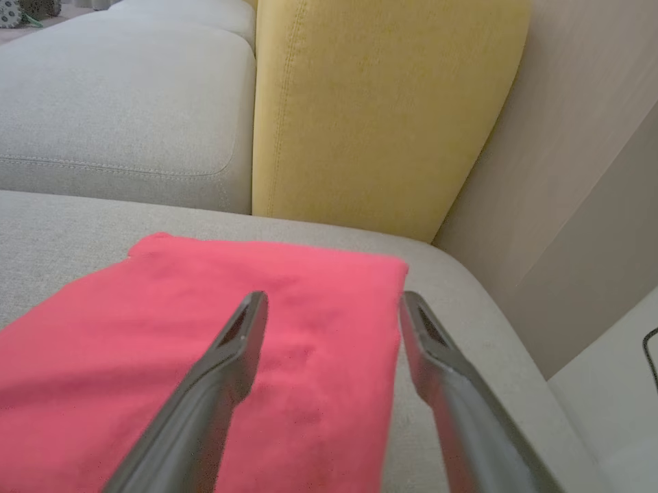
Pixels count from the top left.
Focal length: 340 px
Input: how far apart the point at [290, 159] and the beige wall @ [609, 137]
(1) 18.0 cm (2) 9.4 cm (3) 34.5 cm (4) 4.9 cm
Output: 3
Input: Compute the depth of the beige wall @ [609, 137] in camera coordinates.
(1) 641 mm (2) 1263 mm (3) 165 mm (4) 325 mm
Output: 4
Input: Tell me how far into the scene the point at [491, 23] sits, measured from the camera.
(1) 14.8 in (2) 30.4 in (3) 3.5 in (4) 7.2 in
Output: 1
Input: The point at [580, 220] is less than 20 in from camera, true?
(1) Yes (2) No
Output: 1
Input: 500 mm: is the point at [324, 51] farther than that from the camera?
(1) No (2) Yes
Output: 1
